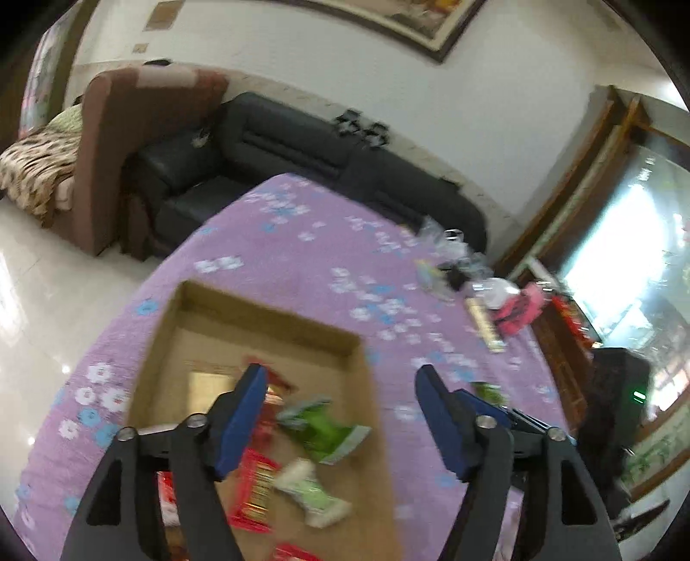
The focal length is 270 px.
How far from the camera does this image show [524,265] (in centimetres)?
141.2

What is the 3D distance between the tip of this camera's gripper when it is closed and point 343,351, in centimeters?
16.5

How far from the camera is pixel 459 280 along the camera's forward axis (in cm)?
59.2

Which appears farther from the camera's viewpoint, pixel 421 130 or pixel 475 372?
pixel 421 130

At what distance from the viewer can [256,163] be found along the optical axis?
122.7cm

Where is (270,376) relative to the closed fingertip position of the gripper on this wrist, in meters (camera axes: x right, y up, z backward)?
(-0.060, -0.033, -0.084)

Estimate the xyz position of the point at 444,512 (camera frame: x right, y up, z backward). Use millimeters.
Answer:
(115, -240, -205)

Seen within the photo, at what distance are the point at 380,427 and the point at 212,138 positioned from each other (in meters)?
1.584

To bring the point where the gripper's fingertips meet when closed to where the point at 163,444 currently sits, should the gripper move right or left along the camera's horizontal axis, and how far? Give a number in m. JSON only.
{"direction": "left", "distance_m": 0.057}

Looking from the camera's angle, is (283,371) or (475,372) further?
(475,372)

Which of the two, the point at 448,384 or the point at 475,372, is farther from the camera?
the point at 475,372

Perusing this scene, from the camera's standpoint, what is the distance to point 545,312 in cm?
108.0

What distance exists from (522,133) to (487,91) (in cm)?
38.9

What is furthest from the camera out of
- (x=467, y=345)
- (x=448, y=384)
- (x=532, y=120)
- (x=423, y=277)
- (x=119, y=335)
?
(x=532, y=120)

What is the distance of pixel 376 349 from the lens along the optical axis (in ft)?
1.121

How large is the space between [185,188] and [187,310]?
105.5 cm

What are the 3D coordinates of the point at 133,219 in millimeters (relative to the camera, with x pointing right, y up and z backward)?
(-978, 370, -921)

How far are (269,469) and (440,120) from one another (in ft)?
5.939

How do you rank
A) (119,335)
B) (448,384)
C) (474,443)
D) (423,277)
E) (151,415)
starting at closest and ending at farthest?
(474,443) → (151,415) → (119,335) → (448,384) → (423,277)

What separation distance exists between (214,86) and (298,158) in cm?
72.8

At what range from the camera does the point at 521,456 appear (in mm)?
62

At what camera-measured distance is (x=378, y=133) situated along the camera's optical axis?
128.8cm

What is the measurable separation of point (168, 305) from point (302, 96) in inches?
64.50

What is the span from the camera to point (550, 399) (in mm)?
462

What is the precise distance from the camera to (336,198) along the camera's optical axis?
64.1cm

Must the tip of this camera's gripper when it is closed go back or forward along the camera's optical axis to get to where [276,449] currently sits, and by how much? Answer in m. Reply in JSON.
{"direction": "forward", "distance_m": 0.060}

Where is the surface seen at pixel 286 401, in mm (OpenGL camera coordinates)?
(-50, -95, -228)
